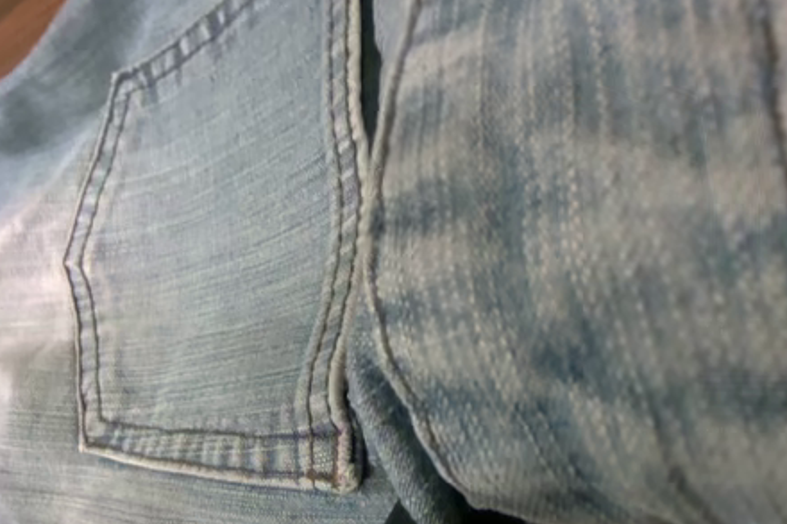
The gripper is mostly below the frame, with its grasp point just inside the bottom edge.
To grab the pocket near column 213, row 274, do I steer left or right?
left
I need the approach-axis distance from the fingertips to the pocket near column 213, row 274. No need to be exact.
approx. 0.07 metres
